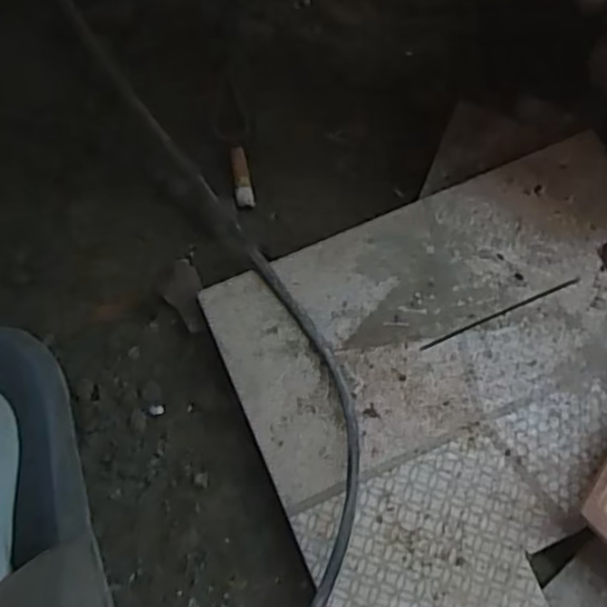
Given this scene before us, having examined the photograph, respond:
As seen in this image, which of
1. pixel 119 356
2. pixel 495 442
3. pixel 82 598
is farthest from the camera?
pixel 119 356

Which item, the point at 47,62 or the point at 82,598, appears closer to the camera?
the point at 82,598

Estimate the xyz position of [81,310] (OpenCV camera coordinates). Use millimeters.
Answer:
(-126, 4, 399)

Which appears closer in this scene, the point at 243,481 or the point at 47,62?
the point at 243,481

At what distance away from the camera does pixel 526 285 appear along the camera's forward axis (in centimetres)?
37.2

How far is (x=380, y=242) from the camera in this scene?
1.246 ft

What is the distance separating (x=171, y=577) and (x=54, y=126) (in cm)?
26.7

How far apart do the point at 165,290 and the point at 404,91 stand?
7.46 inches

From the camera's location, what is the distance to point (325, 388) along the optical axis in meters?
0.360

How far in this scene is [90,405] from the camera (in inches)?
14.94

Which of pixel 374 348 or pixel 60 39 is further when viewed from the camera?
pixel 60 39

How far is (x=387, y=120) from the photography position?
0.421 metres

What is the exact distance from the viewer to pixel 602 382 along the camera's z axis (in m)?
0.357

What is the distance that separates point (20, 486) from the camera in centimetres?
33.3

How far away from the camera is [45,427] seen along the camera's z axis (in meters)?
0.351

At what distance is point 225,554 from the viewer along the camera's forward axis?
36.3 centimetres

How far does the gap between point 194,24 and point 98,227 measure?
0.474ft

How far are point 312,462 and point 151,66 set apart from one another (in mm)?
253

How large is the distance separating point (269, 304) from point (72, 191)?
0.141m

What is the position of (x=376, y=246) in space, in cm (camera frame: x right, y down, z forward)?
(4.0, -3.1, 37.9)

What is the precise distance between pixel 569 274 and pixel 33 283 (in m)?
0.300

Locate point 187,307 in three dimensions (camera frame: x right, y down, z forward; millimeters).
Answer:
(-65, 2, 391)

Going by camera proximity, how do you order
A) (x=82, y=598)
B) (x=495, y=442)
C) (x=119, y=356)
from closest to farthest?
(x=82, y=598) → (x=495, y=442) → (x=119, y=356)
